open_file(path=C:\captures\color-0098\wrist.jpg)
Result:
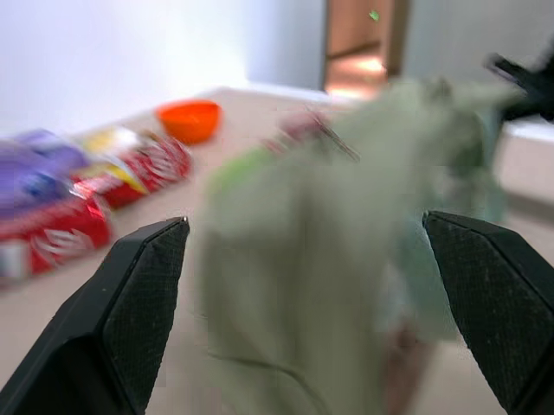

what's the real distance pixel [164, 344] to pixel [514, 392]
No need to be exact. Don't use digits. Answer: seven centimetres
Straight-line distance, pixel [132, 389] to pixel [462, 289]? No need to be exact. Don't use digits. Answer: eight centimetres
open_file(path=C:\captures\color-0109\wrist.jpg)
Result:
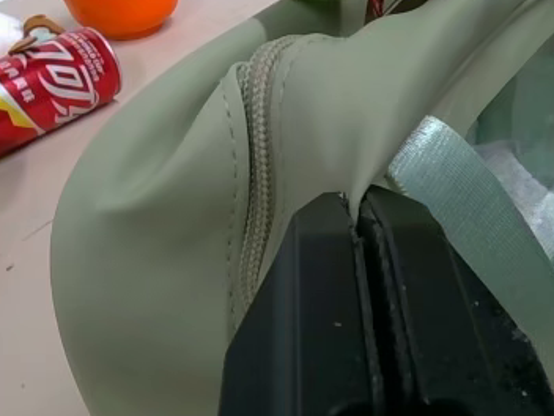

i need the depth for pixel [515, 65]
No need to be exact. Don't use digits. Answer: fourteen centimetres
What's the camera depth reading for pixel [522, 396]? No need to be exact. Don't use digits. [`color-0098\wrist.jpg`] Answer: six centimetres
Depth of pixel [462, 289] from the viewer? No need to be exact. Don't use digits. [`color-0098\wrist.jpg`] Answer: eight centimetres
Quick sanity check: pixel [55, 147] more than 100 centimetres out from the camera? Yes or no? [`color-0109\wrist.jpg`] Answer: no
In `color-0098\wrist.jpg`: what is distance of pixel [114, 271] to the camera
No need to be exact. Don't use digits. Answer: seven centimetres
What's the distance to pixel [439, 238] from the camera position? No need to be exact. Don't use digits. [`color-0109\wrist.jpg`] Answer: eight centimetres
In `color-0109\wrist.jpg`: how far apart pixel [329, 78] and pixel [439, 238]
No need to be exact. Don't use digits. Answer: five centimetres
